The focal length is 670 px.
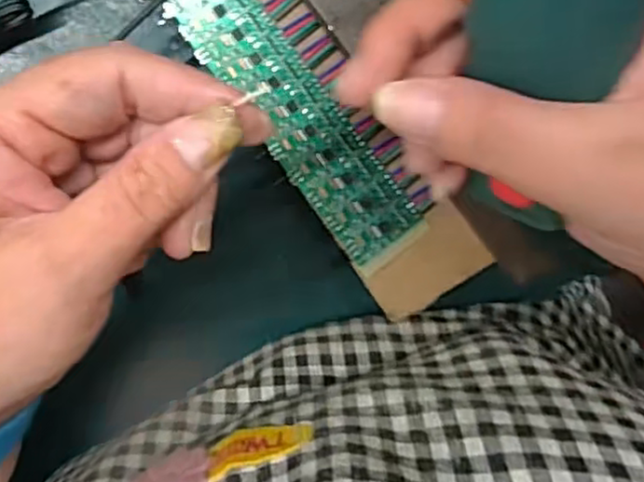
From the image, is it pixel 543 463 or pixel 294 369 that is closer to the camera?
pixel 543 463

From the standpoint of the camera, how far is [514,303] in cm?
32.3

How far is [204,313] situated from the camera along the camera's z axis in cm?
32.4

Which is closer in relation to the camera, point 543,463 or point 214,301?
point 543,463

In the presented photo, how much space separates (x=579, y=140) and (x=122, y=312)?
0.219 meters

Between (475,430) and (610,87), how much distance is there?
0.364 ft

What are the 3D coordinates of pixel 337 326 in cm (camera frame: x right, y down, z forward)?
(0.4, 3.4, 30.7)

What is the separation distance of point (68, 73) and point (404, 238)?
16.3 centimetres

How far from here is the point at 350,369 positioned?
293 mm

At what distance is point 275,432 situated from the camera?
233 mm

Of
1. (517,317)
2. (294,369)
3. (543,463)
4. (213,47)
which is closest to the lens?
(543,463)

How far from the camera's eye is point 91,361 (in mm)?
304

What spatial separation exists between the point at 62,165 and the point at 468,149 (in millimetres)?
100

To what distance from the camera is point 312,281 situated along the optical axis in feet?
1.073

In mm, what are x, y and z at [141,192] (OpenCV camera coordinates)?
(-43, -12, 156)

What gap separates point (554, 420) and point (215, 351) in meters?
0.153

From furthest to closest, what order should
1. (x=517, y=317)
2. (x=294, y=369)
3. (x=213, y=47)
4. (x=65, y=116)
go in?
(x=517, y=317)
(x=294, y=369)
(x=213, y=47)
(x=65, y=116)

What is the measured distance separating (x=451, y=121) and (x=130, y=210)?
3.11 inches

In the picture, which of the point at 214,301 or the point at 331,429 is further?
the point at 214,301

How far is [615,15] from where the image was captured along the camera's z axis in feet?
0.485

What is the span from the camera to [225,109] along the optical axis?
0.162m

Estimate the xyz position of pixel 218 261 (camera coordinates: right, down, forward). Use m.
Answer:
(-0.051, 0.009, 0.322)

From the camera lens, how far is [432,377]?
0.253m
